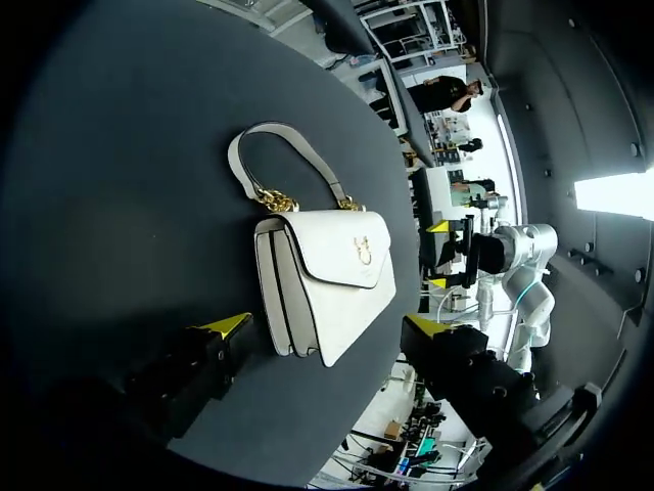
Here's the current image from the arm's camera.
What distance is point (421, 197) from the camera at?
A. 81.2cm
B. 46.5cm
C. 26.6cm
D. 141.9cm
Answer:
D.
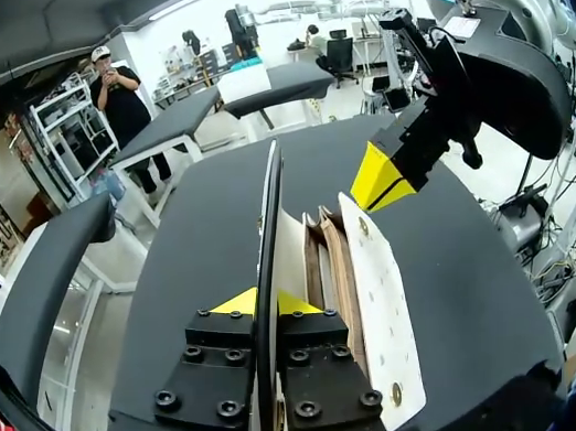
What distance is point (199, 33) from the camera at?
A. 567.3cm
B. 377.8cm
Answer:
B.
